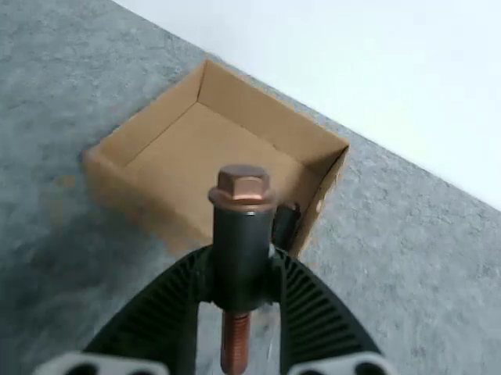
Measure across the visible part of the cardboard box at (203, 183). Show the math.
True span ~ 16.0 cm
Edges: (166, 246), (260, 90)
Span in the image = sqrt((260 - 166)**2 + (246 - 90)**2) = 182 px
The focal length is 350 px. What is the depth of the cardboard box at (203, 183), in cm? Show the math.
Depth = focal length * true span / span in the image = 350 * 16.0 / 182 = 30.8 cm
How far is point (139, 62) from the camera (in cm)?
37.5
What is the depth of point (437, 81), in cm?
34.2
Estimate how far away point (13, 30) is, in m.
0.35
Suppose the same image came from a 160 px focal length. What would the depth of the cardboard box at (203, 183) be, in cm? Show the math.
Depth = focal length * true span / span in the image = 160 * 16.0 / 182 = 14.1 cm
